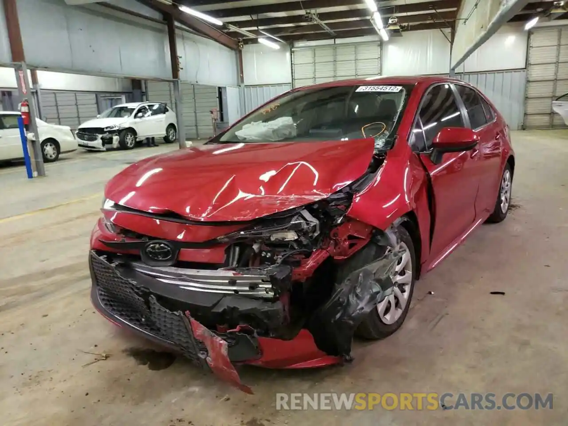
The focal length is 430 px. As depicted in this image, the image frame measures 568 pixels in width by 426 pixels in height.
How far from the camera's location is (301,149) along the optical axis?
7.48 feet

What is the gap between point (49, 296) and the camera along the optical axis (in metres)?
3.02

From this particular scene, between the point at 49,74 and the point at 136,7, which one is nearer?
the point at 136,7

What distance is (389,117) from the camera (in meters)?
2.58

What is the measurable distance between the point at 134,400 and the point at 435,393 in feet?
4.35

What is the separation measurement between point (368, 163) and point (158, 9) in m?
12.6

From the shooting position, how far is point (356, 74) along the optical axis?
18.1m

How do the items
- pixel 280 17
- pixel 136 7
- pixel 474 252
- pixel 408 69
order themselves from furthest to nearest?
pixel 408 69 → pixel 280 17 → pixel 136 7 → pixel 474 252

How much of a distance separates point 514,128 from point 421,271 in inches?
663

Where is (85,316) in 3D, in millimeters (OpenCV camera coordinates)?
(-1245, 648, 2713)

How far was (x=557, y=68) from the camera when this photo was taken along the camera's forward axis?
16078 mm

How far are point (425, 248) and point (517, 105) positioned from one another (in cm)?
1699

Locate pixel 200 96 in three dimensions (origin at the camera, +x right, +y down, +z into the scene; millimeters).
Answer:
(-3613, -5012, 18641)

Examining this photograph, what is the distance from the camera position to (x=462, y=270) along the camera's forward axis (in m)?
3.21

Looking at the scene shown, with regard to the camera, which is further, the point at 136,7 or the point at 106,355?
the point at 136,7

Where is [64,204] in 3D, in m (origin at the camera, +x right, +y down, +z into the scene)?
(-3.01, -0.11, 5.93)

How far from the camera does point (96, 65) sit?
32.9 feet

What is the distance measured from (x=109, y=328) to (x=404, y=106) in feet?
7.22

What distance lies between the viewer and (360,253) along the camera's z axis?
6.49ft

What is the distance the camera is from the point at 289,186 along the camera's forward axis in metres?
1.86

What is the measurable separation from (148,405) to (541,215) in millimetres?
4388

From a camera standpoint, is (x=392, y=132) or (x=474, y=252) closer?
(x=392, y=132)

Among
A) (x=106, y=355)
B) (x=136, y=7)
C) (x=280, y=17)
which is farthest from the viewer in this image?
(x=280, y=17)
